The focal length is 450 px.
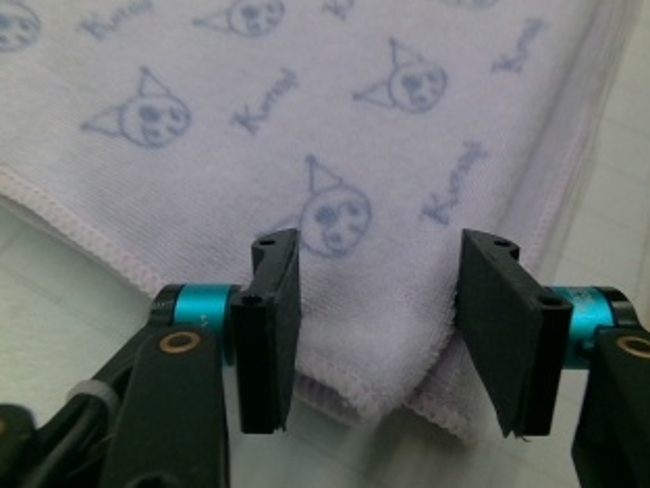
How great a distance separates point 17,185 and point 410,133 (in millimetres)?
106

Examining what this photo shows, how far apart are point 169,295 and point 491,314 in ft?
0.195

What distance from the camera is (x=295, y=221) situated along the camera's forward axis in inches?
4.64

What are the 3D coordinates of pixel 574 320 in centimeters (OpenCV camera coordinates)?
(4.3, 1.3, 7.5)

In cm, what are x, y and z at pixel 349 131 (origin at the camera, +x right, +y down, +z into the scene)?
(0.8, -3.5, 13.9)

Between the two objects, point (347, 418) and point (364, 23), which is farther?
point (364, 23)

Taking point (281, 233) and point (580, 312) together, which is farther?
point (281, 233)

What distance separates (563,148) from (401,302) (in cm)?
9.0

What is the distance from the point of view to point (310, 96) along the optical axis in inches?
5.77

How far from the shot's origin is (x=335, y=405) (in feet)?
0.322

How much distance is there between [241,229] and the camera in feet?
0.375

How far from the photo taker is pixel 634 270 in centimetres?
13.1

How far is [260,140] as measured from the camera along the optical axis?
133 mm

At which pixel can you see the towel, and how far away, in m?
(312,121), 0.140 m

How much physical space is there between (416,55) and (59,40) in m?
0.117

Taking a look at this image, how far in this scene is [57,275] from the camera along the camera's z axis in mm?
127

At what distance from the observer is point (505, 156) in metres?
0.136

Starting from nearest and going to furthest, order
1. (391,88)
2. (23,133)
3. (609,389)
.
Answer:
(609,389) → (23,133) → (391,88)
